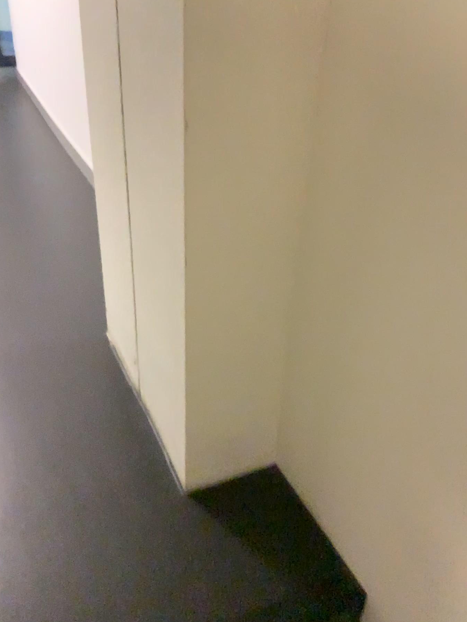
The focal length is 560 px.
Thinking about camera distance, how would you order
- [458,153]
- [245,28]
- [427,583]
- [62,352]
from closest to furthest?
[458,153]
[245,28]
[427,583]
[62,352]

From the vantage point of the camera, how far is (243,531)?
961mm

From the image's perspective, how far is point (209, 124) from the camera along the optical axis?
686 millimetres

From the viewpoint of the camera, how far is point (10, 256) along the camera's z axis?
1.86 metres

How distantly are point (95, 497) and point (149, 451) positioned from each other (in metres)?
0.14

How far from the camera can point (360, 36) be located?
636 millimetres

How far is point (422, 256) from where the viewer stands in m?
0.61

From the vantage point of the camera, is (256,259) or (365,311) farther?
(256,259)

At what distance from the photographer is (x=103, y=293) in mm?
1509

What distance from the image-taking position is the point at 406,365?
671 millimetres

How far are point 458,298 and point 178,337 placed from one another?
439 mm

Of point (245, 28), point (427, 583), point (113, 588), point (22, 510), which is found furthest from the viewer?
point (22, 510)

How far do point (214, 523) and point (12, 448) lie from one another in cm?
43

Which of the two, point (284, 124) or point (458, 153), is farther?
point (284, 124)

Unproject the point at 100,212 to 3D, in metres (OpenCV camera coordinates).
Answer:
(-0.28, -0.21, 1.18)

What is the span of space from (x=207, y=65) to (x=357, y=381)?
0.45m

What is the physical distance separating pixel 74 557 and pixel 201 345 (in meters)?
0.41

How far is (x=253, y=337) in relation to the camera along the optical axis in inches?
35.2

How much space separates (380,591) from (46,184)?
7.16 ft

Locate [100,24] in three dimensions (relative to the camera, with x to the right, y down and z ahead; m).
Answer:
(-0.22, -0.48, 0.92)

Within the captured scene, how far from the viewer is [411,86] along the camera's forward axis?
0.58m

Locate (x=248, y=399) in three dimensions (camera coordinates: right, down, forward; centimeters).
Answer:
(3, 15, 95)

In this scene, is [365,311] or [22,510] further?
[22,510]
